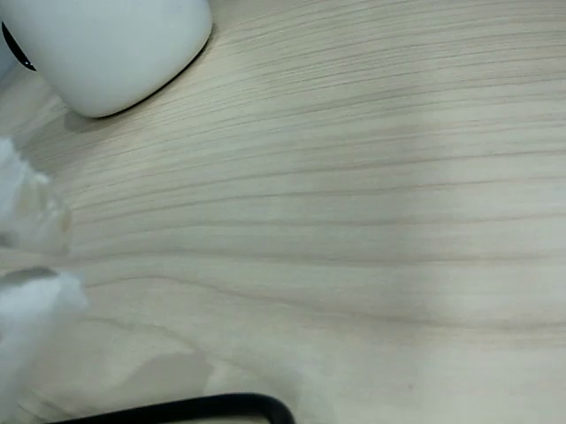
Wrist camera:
Prompt: Estimate the extra distance from the camera to pixel <64, 366> compared with pixel <504, 387>.
Response: 2.2 inches

Prompt: Estimate the extra distance from the camera to pixel <548, 40> compared with pixel <534, 371>.
Response: 1.9 inches

Prompt: Estimate the extra distance from the camera to pixel <75, 147> compared with pixel <493, 170>.
Response: 5.2 inches

Prompt: Estimate how far from the lens pixel <462, 284> is.
Response: 4.0 inches

Prompt: What is the true 3D distance from pixel <64, 366> to pixel <75, 147>?
Response: 5.7 inches

